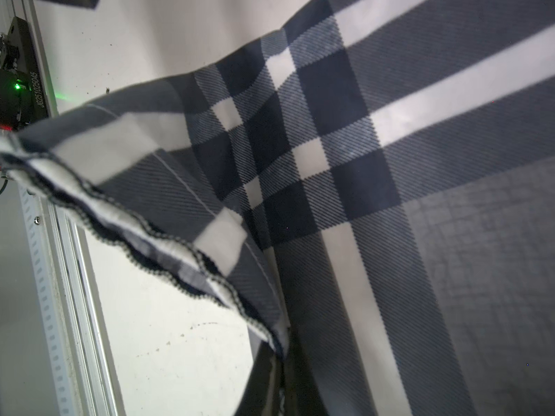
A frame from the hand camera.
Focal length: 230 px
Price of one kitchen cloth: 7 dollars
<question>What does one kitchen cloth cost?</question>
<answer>One kitchen cloth costs 7 dollars.</answer>
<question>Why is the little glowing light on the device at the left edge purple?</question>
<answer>It's green, not purple.</answer>
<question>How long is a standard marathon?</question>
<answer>About 42.2 kilometres.</answer>
<question>Quick one: depth of the spot at pixel [27, 54]? A rough figure will do.</question>
<answer>Roughly 269 mm</answer>
<question>How far back from the lens is the spot at [319, 173]? A rough figure will do.</question>
<answer>Roughly 111 mm</answer>
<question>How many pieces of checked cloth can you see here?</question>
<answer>There is one piece of checked cloth.</answer>
<question>How far away does the spot at [445, 196] sit from the point where this was shot? A rough figure will do.</question>
<answer>Roughly 89 mm</answer>
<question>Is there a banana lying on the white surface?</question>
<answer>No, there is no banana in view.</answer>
<question>Is the spot at [318, 79] more distant from the camera than 200 mm?</question>
<answer>No</answer>
